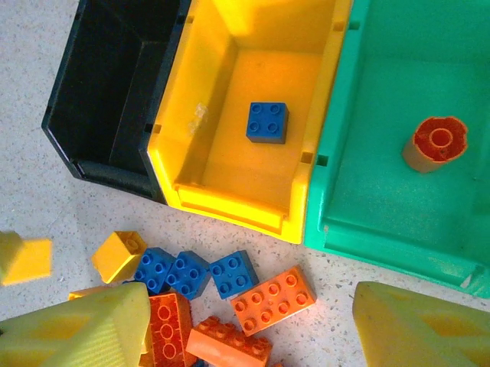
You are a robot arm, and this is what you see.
The horizontal direction the yellow brick at (119, 255) must move in the image to reach the blue lego at (269, 122) is right.
Compared with the yellow brick at (119, 255), the orange brick at (272, 301) sits to the right in the photo.
The answer for where the yellow brick at (119, 255) is vertically in the image relative to the blue lego at (269, 122) is down.
The blue lego at (269, 122) is the target; the vertical direction the orange brick at (272, 301) needs to travel in the image is up.
